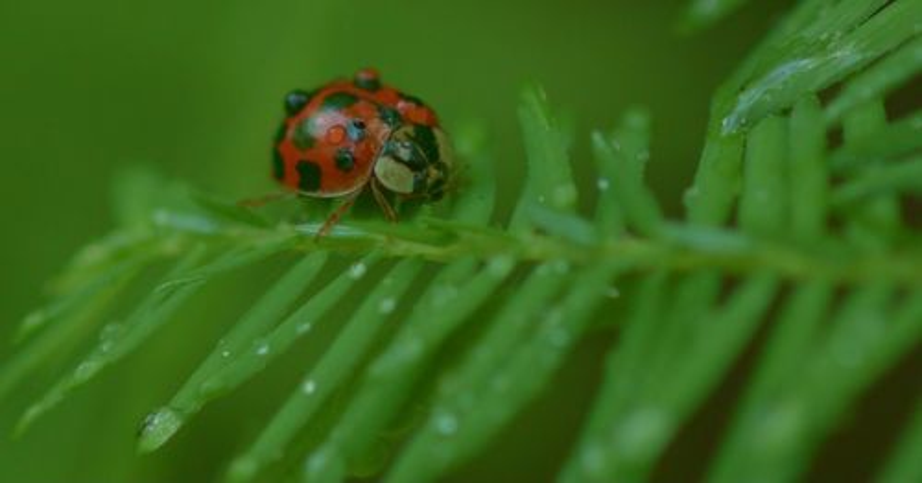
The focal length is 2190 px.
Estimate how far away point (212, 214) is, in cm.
8.6
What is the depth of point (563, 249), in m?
0.078
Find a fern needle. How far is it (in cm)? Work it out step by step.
Pixel: (227, 345)
Edges: (141, 450), (318, 253)
Span in pixels = √((318 - 141)² + (450 - 253)²) = 265 px
Physical span ≈ 1.0 cm
Depth = focal length · physical span / span in pixels = 2190 · 1.0 / 265 = 8.3 cm
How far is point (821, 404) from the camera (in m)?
0.066
